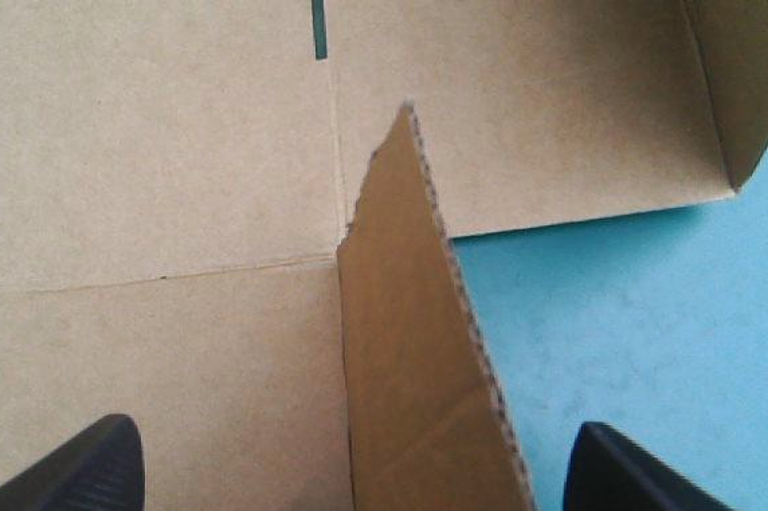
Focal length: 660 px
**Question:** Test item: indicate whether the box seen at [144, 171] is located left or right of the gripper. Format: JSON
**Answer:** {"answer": "left"}

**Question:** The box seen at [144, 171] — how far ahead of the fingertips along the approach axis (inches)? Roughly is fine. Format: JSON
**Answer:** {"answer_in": 4}

